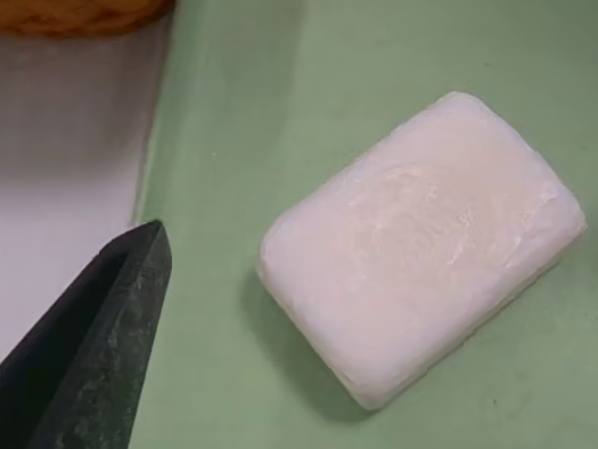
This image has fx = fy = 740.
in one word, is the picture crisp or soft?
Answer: soft
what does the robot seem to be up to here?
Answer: it looks like it's moving in to pick up the pale bar.
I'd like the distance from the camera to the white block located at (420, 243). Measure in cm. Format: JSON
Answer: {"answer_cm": 20.6}
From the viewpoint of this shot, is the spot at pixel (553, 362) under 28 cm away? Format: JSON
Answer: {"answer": true}
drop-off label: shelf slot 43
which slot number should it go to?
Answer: shelf slot 43
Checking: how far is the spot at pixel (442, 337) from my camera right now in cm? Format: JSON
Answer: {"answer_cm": 20.0}
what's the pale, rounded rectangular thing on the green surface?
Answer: it looks like a bar of soap.
